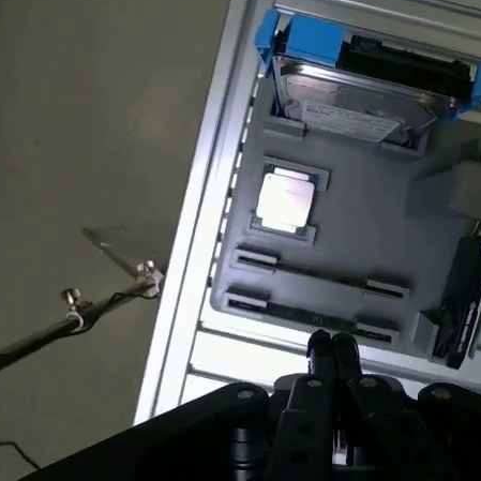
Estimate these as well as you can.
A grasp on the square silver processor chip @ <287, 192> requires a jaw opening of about 4 cm.
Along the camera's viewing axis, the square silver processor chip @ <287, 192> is 34 cm out.
